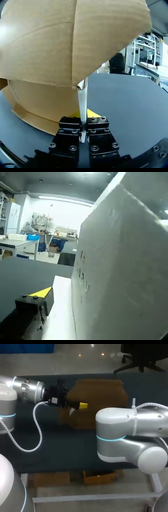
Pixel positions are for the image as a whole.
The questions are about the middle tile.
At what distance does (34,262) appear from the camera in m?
0.657

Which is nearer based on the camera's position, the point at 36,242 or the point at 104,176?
the point at 36,242

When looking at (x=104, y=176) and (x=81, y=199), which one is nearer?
(x=104, y=176)

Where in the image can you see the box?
[59, 326]

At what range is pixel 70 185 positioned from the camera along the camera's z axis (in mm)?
3590

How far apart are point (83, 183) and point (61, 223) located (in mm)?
2130

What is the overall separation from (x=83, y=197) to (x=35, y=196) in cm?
226.7

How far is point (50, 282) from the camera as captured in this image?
17.97 inches

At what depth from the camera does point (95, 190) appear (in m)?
3.822

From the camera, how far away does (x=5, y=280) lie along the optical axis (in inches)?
13.35

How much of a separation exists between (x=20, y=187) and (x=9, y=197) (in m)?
0.675

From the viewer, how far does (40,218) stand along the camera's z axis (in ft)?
13.663

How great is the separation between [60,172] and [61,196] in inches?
48.23

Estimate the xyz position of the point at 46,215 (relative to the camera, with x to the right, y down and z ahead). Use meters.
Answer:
(-1.770, -1.967, 4.197)

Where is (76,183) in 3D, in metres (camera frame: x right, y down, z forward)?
(-0.262, -3.085, 3.315)

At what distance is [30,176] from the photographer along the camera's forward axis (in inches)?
102.14

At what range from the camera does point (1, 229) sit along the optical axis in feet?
8.096

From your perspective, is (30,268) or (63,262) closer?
(30,268)
